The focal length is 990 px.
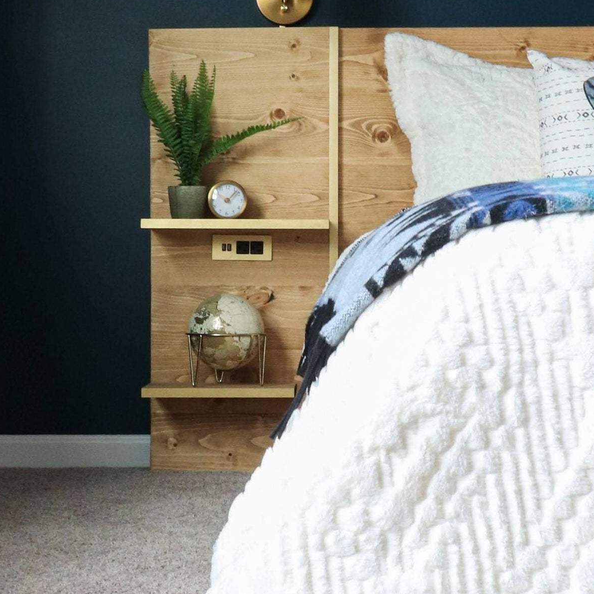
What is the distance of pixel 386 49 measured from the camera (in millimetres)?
2621

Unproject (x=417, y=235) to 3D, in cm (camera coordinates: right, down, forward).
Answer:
(11, -6, 93)

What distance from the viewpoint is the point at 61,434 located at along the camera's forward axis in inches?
108

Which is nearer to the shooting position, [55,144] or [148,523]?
[148,523]

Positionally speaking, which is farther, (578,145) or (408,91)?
(408,91)

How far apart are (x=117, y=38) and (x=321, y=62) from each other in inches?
21.9

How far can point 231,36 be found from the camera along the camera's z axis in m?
2.71

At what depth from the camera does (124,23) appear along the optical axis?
2750 mm

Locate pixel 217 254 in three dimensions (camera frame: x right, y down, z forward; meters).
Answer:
(-0.21, -0.11, 2.70)

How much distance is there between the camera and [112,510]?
7.29 feet

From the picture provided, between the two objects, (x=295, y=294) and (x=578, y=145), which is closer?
(x=578, y=145)

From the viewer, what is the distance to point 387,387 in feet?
2.66

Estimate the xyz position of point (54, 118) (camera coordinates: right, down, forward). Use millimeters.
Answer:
(-653, -480, 2748)

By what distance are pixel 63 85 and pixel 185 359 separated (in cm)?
81

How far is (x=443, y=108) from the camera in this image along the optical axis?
96.7 inches

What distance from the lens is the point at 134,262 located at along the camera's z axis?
2.75 metres

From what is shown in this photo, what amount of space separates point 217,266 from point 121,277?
270 millimetres

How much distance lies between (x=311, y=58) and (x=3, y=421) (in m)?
1.30

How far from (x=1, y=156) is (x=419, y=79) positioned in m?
1.14

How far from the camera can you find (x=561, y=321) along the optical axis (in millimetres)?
829

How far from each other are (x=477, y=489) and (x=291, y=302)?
1.92 meters
